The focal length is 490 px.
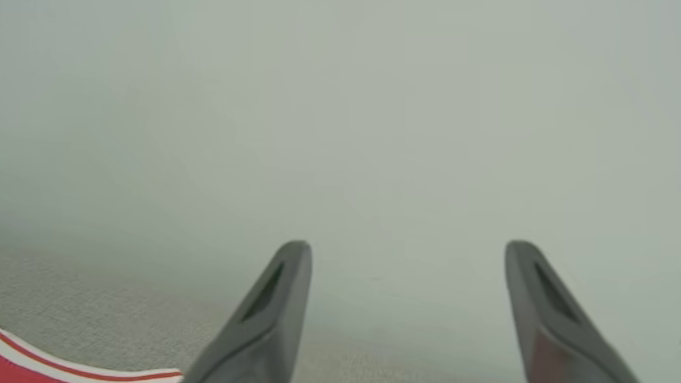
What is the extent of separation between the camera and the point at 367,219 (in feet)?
1.803

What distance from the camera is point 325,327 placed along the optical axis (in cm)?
59.9

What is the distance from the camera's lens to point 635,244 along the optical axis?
481 mm

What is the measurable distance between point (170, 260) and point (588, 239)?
0.496m

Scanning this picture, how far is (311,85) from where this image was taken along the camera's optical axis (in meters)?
0.525

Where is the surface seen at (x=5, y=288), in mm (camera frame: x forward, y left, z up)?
(394, 256, -75)

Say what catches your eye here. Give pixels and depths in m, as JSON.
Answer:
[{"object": "wall", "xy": [404, 73], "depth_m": 0.497}]

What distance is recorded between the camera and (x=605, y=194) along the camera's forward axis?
1.564ft

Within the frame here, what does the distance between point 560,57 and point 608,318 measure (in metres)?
0.293

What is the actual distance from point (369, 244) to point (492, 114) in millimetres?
198

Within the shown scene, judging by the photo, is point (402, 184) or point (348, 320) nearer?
point (402, 184)

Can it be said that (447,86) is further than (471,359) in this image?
No

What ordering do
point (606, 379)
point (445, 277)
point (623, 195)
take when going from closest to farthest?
point (606, 379) → point (623, 195) → point (445, 277)

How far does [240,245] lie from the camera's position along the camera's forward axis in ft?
1.963

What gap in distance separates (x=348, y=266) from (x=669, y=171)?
360 mm

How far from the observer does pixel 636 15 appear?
42.9 cm

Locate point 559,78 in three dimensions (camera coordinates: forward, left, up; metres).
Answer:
(0.460, -0.213, 0.111)

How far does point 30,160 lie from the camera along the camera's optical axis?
63.8 cm
